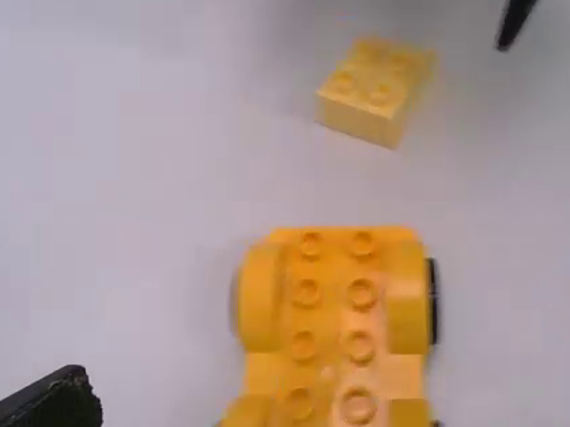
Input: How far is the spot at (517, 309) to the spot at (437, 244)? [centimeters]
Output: Approximately 3.5 centimeters
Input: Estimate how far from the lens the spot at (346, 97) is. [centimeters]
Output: Approximately 19.9 centimeters
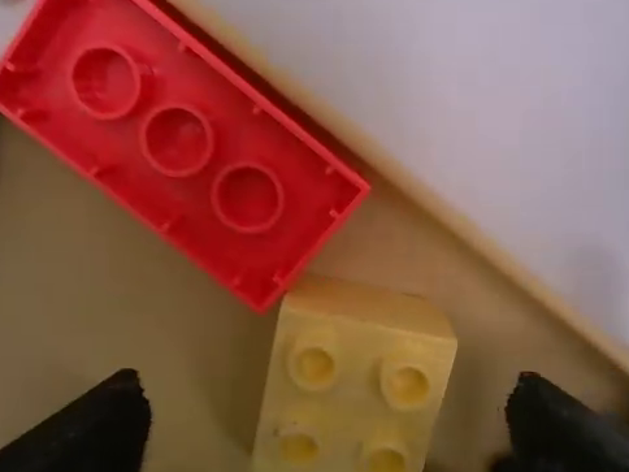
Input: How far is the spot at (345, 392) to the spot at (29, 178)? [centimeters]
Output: Approximately 7.9 centimeters
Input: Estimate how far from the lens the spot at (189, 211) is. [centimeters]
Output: Approximately 9.6 centimeters
